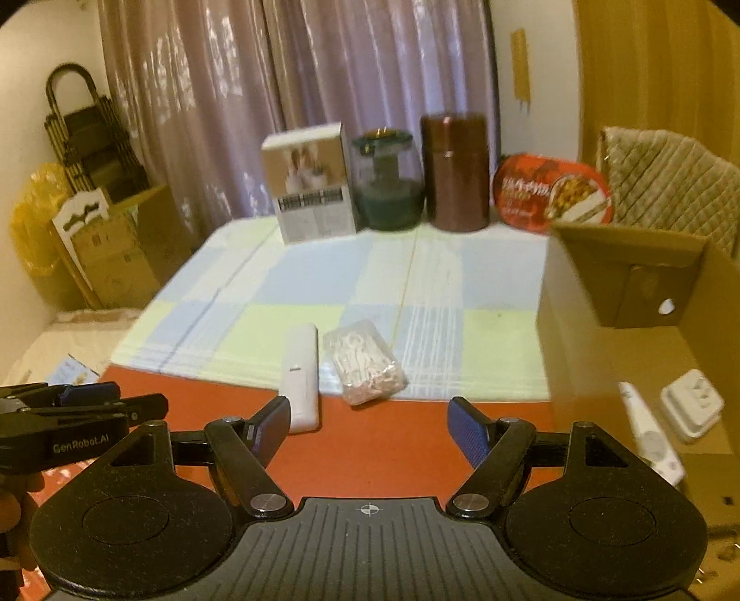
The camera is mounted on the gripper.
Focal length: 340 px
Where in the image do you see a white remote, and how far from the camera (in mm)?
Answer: x=650, y=433, 212 mm
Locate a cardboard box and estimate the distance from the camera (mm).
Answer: x=601, y=350, 164 mm
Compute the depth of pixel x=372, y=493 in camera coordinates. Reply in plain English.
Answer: About 249 mm.
